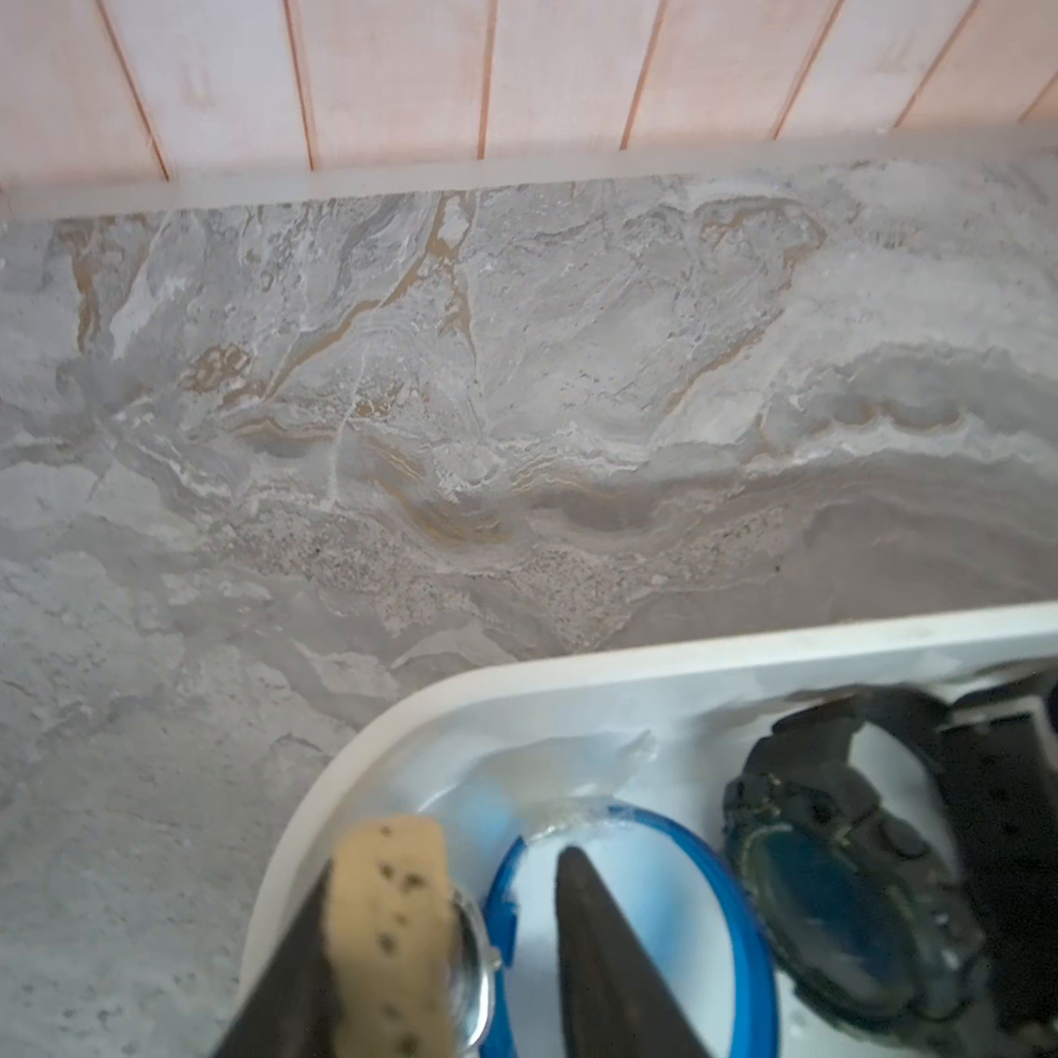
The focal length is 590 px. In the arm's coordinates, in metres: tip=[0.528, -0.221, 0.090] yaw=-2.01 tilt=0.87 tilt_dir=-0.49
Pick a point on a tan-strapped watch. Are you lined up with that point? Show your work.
Tan-strapped watch: at (387, 914)
Spot straight below the gripper: (459, 876)
Gap right in the image ≈ -0.011 m
Gap up in the image ≈ -0.002 m
Image right, in the arm's axes = (cos(yaw), sin(yaw)) = (cos(-2.01), sin(-2.01)) = (-0.425, -0.905)
Image up, in the arm's axes = (-sin(yaw), cos(yaw)) = (0.905, -0.425)
Move = gap right × image right + gap up × image up = -0.011 × (-0.425, -0.905) + (-0.002) × (0.905, -0.425) = (0.003, 0.011) m
Target = tip + move = (0.528, -0.221) + (0.003, 0.011) = (0.531, -0.210) m
Length of the move = √(0.003² + 0.011²) = 0.011 m
Lined up (within 0.02 m)? 0.011 < 0.02, so yes
